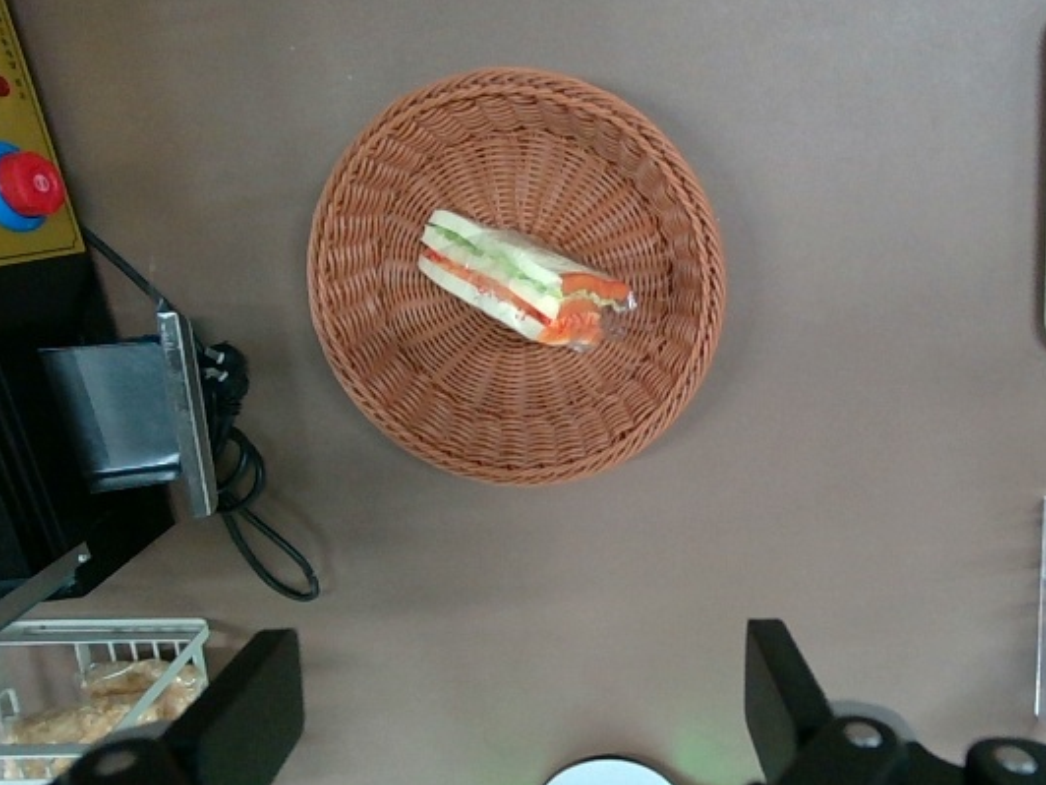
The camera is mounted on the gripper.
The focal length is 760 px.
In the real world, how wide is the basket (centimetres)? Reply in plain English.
Something like 29.6 centimetres.

